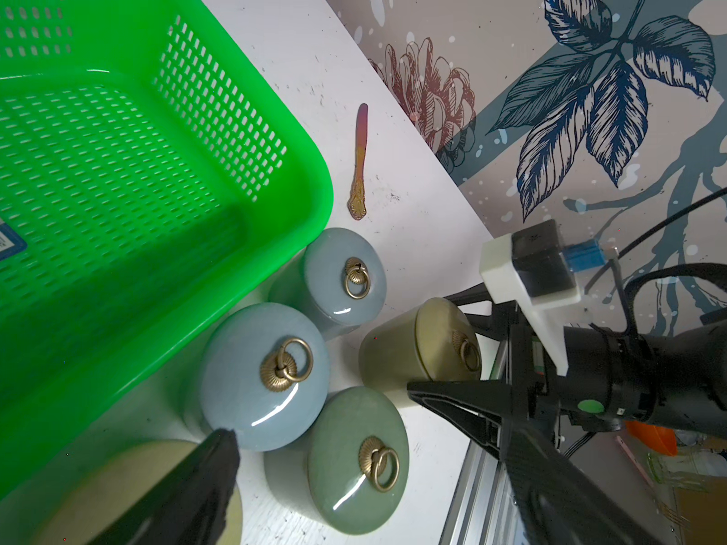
what is the distance from camera to pixel (x=351, y=221) minus the distance to pixel (x=556, y=327)
Options: 18.4 in | 8.7 in
8.7 in

is the tea canister seen at (x=391, y=356) closer than 20 in to the camera
Options: No | Yes
Yes

distance from camera to pixel (x=199, y=238)?
Options: 10.9 in | 19.5 in | 34.9 in | 62.6 in
10.9 in

Estimate the real-world distance between pixel (x=351, y=221) and the tea canister seen at (x=391, y=356).
Options: 4.5 in | 7.6 in | 2.6 in
7.6 in

Is pixel (x=69, y=263) in excess of 5.1 in from the lens?
Options: Yes | No
Yes

